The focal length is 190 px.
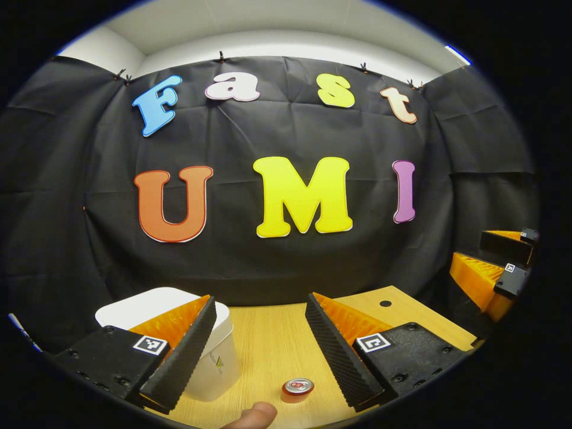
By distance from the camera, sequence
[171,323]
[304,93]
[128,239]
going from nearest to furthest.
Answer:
[171,323] < [128,239] < [304,93]

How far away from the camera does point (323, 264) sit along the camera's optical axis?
0.657 meters

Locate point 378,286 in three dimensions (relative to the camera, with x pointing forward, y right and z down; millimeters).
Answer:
(714, 416, 348)

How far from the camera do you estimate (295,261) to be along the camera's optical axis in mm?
642

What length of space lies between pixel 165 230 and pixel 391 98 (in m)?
1.285

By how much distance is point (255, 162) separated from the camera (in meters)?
0.623

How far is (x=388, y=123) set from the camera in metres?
0.716

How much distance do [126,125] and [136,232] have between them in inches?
22.08

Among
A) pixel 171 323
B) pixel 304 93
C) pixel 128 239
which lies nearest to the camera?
pixel 171 323

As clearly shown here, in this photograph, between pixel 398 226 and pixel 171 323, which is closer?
pixel 171 323

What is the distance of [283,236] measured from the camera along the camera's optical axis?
0.630 metres

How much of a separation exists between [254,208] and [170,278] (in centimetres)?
42.9

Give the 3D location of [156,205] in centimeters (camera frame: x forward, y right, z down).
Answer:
(56.2, -45.5, -4.1)

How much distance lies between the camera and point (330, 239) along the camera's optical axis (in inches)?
25.77

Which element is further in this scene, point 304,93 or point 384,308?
point 304,93

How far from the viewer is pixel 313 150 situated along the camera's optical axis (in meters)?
0.661

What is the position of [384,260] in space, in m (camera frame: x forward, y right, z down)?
(0.706, 0.416, 0.210)

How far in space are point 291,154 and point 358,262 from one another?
518mm

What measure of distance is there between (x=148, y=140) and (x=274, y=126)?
510 mm

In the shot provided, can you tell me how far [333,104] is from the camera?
2.316 feet

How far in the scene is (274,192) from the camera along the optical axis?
24.74 inches

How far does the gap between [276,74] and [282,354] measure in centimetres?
121.7
